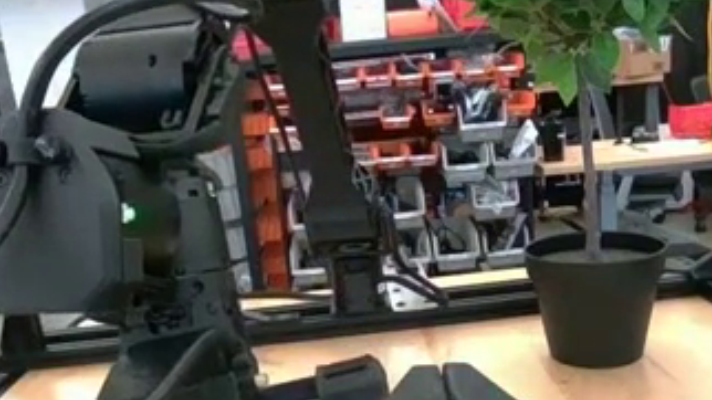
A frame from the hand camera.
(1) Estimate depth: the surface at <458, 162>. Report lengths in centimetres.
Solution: About 225.7 cm.
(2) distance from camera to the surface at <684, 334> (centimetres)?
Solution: Around 63.8 cm.
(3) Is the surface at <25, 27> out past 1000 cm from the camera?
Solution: No.
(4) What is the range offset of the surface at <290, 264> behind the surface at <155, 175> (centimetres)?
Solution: Close to 219.4 cm.
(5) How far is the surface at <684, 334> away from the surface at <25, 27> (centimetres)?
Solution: Somewhere around 495.6 cm.
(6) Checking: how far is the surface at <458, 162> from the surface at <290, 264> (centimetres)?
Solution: It comes to 69.1 cm.
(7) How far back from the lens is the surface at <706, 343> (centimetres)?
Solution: I'd estimate 61.0 cm.
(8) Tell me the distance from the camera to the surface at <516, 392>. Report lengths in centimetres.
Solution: The surface at <516, 392> sits about 56.1 cm away.
